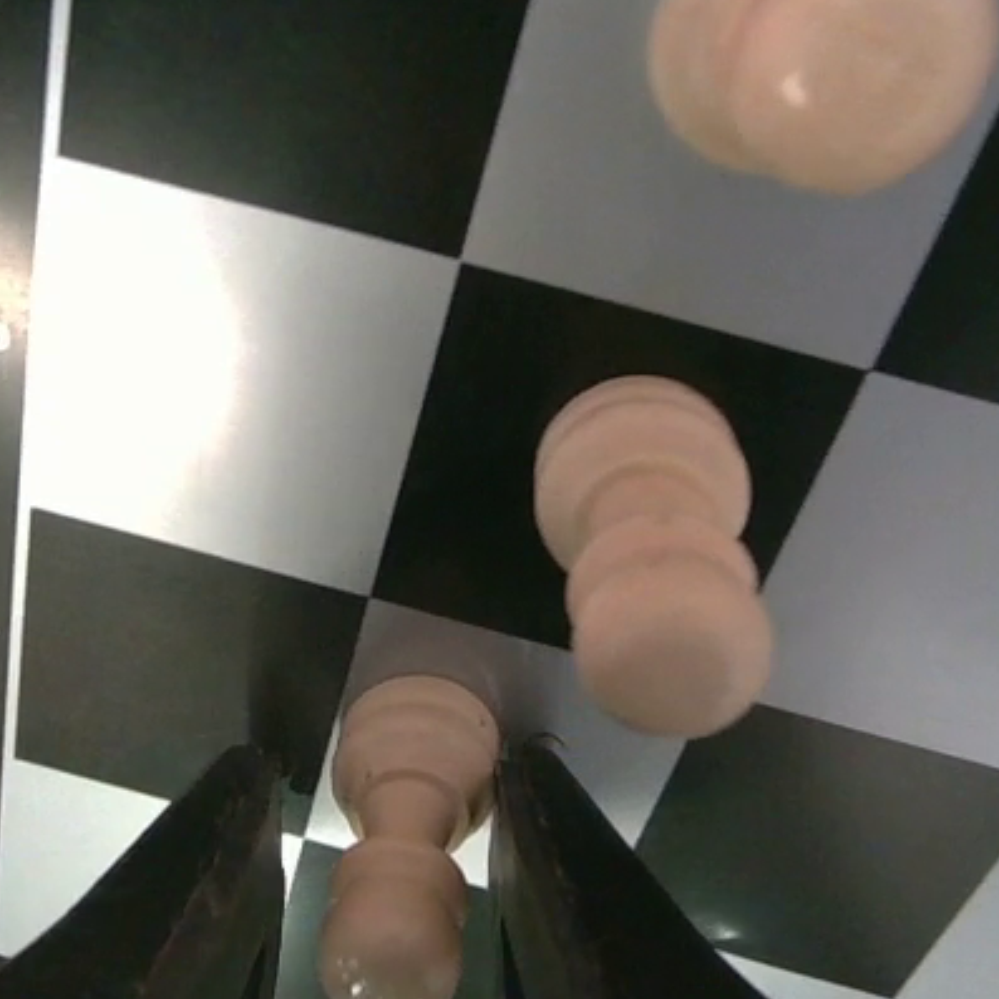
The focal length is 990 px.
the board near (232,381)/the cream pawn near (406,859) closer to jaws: the cream pawn
